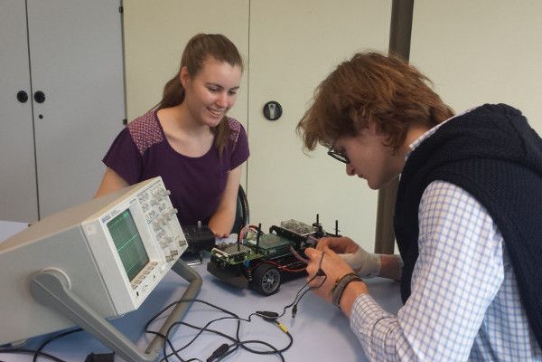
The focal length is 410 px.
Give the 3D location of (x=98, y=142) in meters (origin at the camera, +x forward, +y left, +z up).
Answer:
(2.79, 1.17, 0.26)

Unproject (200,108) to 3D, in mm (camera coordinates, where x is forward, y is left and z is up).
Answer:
(1589, 268, 279)

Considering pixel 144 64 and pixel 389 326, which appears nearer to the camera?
pixel 389 326

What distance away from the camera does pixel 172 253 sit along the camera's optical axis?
100cm

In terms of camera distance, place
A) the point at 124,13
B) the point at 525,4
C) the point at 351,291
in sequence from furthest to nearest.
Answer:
1. the point at 124,13
2. the point at 525,4
3. the point at 351,291

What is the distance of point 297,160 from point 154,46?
1.13m

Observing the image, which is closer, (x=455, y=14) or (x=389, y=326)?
(x=389, y=326)

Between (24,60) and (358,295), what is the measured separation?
107 inches

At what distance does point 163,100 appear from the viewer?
5.75ft

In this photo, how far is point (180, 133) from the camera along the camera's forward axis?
1664mm

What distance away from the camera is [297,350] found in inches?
34.1

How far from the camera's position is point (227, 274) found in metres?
1.11

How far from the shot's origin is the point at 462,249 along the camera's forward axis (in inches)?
25.1

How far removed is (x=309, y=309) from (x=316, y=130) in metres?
0.44

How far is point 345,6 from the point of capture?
2344 millimetres

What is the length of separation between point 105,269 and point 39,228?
0.68 ft

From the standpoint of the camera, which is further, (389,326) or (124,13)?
(124,13)

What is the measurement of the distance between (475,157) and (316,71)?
1.86 meters

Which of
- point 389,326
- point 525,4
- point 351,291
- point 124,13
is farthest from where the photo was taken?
point 124,13

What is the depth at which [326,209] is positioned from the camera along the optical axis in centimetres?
260

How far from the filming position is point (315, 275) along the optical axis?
1.01m

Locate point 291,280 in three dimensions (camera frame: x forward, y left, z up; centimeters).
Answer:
(116, -6, -28)

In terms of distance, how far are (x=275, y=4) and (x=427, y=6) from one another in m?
0.84
